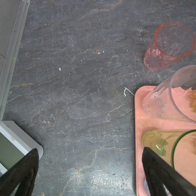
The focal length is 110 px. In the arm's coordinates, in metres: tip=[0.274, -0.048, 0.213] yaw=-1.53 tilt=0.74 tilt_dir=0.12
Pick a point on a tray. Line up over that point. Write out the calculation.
Tray: pixel (138, 118)
Where the gripper would land: (95, 136)
Error right in the picture ≈ 0.114 m
Error up in the picture ≈ 0.041 m
Picture right, in the arm's axes = (cos(yaw), sin(yaw)) = (cos(-1.53), sin(-1.53)) = (0.041, -0.999)
Picture up, in the arm's axes = (-sin(yaw), cos(yaw)) = (0.999, 0.041)
Move = error right · picture right + error up · picture up = 0.114 · (0.041, -0.999) + 0.041 · (0.999, 0.041) = (0.046, -0.112) m
Goal = tip + move = (0.274, -0.048) + (0.046, -0.112) = (0.320, -0.160) m
Distance to move = √(0.046² + (-0.112)²) = 0.121 m
Lined up before the move (within 0.02 m)? 0.121 ≥ 0.02, so no
